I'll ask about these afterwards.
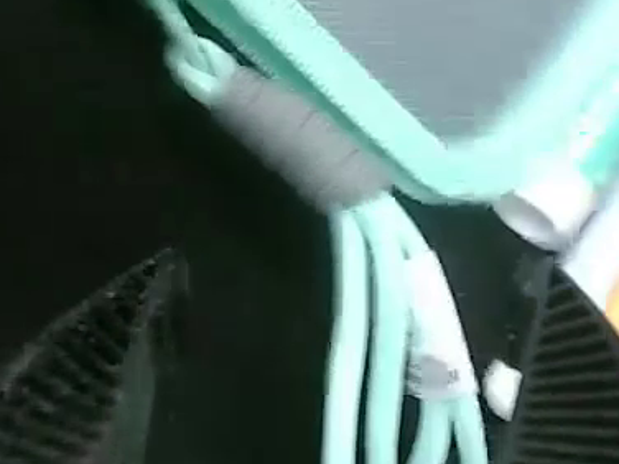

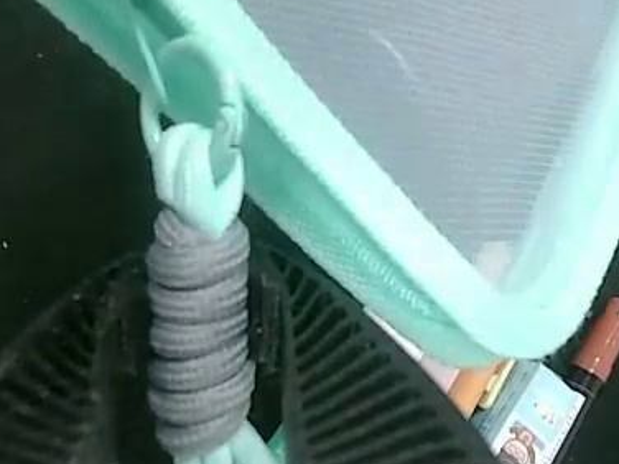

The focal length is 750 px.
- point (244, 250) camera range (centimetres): 12.4
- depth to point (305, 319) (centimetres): 11.3
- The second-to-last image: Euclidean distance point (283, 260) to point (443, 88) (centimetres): 5.9
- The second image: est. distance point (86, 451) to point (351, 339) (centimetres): 3.9
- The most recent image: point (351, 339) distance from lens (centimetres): 10.8
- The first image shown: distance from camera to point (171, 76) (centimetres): 17.1
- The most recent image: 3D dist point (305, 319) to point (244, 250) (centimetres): 1.8
